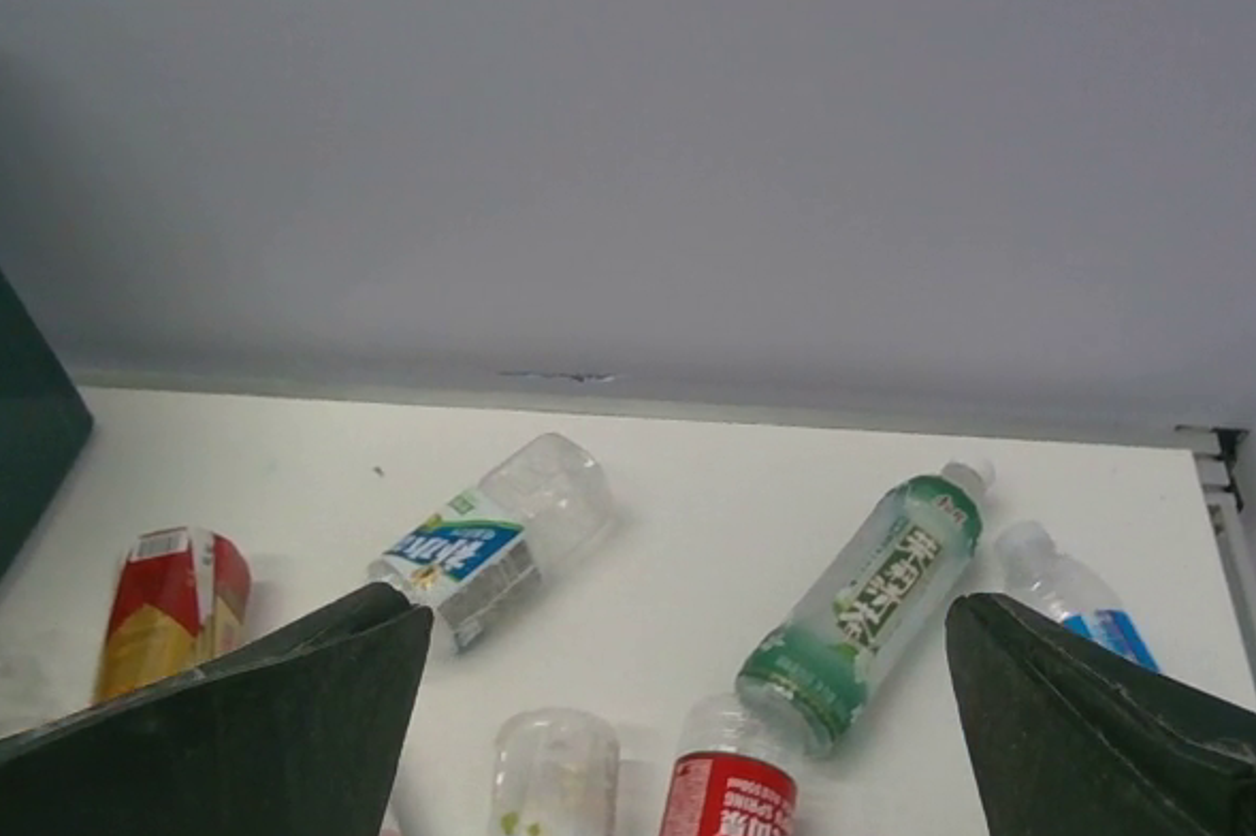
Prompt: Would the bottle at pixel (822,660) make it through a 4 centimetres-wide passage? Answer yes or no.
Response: no

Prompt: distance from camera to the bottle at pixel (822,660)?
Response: approx. 47.0 centimetres

